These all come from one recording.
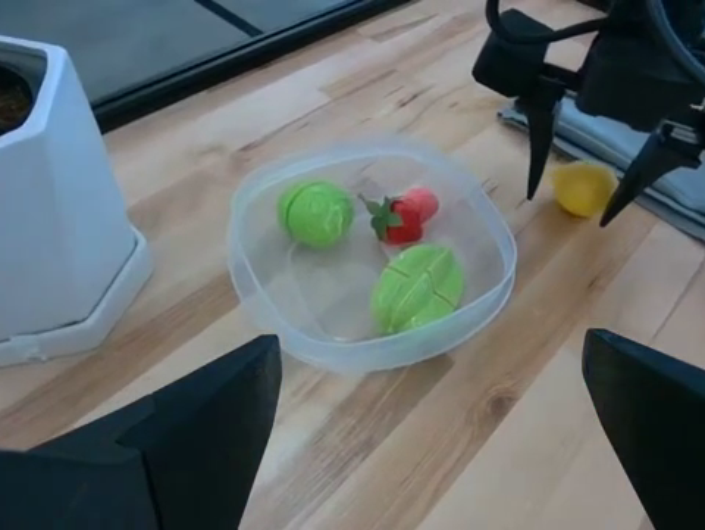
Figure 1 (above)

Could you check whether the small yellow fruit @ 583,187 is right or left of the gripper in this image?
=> Right.
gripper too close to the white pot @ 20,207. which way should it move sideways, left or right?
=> Right.
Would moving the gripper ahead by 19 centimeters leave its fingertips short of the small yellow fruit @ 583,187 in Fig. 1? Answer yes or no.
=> Yes.
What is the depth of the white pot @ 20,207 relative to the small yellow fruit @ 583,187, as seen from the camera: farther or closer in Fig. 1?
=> Closer.
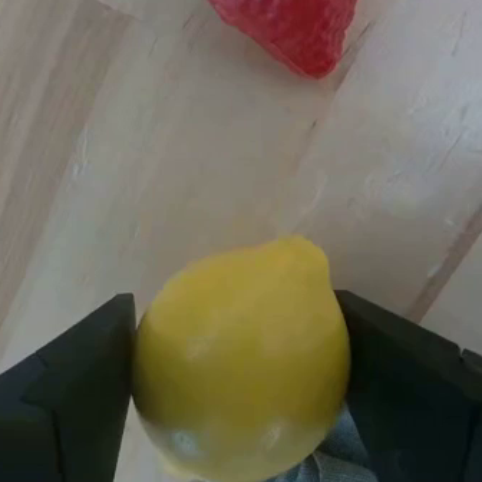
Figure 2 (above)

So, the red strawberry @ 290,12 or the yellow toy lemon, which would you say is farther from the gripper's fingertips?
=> The red strawberry.
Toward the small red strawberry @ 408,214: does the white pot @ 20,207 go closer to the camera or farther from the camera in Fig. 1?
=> Farther.
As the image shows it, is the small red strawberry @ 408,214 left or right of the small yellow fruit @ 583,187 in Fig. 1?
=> Left.
